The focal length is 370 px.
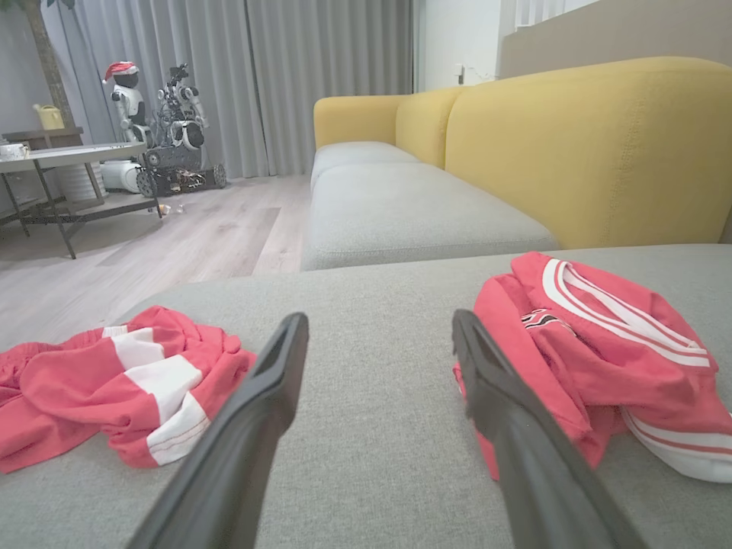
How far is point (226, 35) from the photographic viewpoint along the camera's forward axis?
329.0cm

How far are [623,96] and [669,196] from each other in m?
0.21

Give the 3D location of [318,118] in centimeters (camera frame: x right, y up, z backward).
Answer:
(-35.7, 117.3, -286.5)

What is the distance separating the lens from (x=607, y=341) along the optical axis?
0.27 meters

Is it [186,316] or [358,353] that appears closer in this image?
[358,353]

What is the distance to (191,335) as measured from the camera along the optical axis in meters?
0.38

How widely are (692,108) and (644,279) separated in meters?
0.42

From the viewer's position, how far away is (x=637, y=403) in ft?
0.70

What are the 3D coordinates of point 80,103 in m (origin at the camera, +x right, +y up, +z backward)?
(-2.483, 1.492, -3.282)

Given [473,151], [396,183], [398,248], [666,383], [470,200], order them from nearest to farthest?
1. [666,383]
2. [398,248]
3. [470,200]
4. [396,183]
5. [473,151]

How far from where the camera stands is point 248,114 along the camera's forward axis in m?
3.54

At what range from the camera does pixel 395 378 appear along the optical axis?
31.9 centimetres

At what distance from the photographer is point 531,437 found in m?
0.07

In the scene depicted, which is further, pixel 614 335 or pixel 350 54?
pixel 350 54

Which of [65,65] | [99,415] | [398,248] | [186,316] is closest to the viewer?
[99,415]

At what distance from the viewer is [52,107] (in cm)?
249.5

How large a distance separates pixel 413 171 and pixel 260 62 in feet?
8.89

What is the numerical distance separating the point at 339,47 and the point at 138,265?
109.65 inches

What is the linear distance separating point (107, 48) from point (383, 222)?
3738mm

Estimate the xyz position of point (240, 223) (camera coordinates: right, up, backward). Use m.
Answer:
(-0.724, 0.297, -2.194)

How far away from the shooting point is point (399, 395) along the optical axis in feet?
0.99

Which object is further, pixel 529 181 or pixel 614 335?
pixel 529 181

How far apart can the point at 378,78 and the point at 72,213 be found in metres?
2.73
